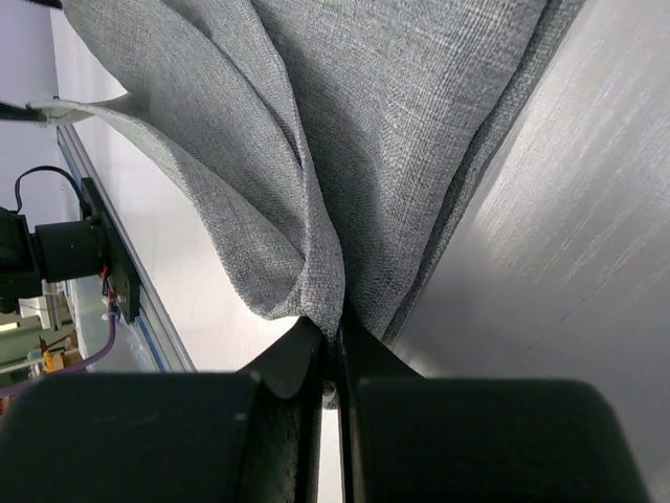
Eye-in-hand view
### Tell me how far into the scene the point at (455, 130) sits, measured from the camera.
10.3 cm.

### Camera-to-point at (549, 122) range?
8.9 cm.

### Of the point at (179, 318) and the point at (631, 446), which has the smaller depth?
The point at (631, 446).

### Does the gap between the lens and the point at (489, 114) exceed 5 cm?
Yes.

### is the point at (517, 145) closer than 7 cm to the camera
No.

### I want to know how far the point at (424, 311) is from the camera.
12.6 cm.

